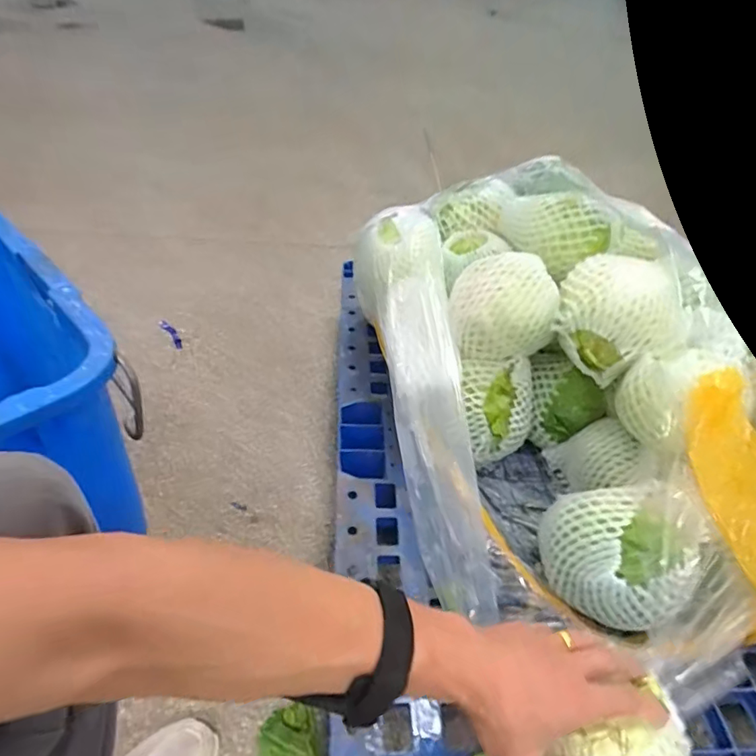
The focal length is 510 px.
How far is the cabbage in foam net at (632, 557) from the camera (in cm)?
52.9
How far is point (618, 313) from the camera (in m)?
0.569
